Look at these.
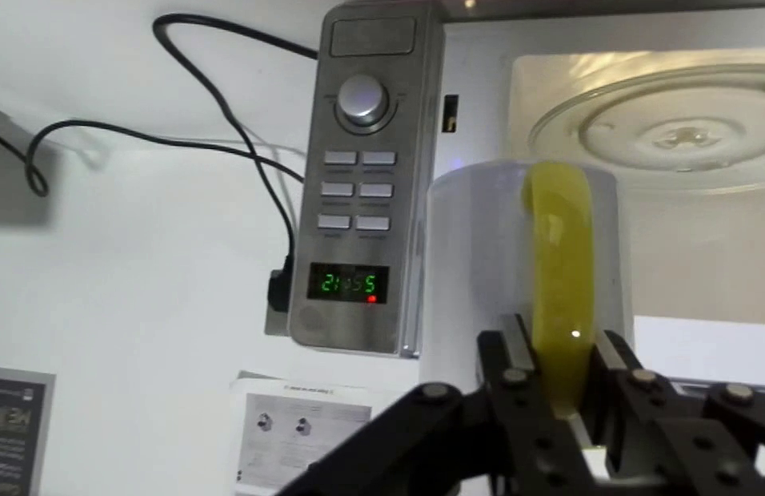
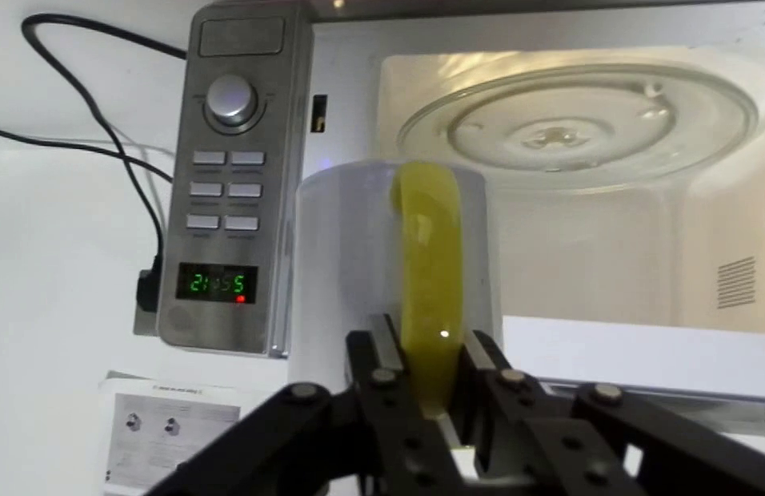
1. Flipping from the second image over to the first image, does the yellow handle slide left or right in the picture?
Right
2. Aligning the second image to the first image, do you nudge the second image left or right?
Right
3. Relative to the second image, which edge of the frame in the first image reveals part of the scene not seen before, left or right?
Left
